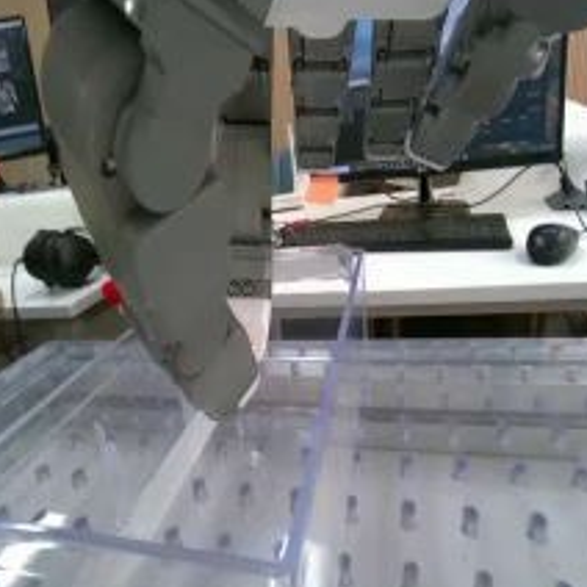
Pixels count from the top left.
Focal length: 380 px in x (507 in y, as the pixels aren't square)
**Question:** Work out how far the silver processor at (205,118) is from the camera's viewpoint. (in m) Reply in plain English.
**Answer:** This photo doesn't show any silver processor.

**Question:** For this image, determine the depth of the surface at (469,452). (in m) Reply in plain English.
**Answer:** 0.183 metres or so.

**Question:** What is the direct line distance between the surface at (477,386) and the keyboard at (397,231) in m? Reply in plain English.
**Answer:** Around 0.558 metres, point to point.

